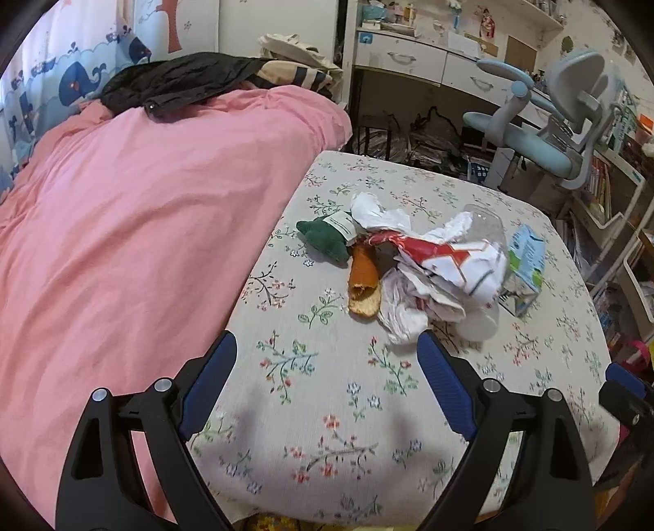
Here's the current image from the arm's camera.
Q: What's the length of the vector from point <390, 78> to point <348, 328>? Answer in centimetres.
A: about 164.8 cm
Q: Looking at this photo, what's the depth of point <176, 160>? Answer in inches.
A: about 9.9 in
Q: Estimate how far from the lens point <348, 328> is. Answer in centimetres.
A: about 19.5 cm
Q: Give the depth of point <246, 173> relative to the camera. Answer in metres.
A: about 0.285 m
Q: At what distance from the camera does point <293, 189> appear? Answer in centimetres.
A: about 33.1 cm
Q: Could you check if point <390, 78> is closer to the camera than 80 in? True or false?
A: true
